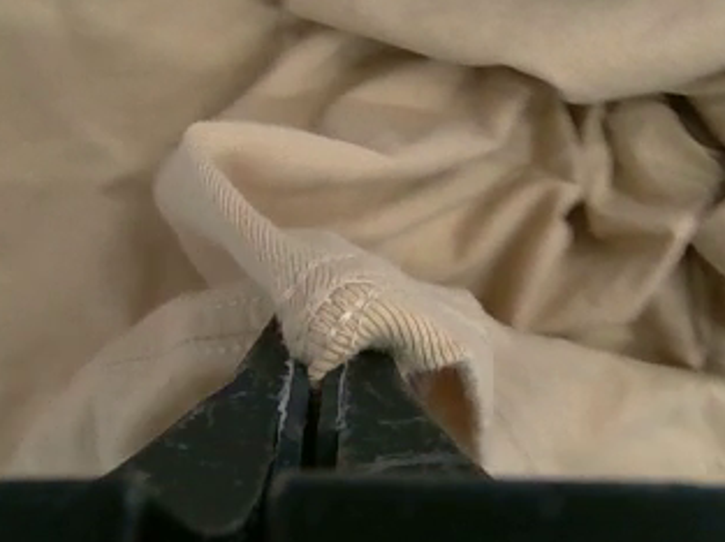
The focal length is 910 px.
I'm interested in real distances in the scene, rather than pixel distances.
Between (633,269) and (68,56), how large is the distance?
171 mm

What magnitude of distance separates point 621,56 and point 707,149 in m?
0.05

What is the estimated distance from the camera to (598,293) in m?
0.27

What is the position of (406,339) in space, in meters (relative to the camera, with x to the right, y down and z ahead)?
(0.006, 0.009, 0.120)

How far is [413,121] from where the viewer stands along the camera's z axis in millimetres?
264

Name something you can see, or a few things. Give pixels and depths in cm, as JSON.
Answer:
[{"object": "t-shirt", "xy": [337, 295], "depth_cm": 12.1}]

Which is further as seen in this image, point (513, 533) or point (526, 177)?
point (526, 177)

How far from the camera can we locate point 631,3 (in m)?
0.25

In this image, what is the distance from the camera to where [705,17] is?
0.838 ft

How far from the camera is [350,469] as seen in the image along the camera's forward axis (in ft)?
0.27

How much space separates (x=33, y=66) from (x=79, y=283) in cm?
6.0

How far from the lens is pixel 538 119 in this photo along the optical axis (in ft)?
0.90

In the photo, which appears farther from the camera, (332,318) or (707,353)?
(707,353)

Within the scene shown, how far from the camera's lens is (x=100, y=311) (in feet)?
0.79

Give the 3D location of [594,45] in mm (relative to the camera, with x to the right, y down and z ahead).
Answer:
(66, -64, 254)

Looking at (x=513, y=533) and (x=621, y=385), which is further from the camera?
(x=621, y=385)

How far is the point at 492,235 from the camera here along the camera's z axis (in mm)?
269

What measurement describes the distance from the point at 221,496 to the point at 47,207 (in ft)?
0.61
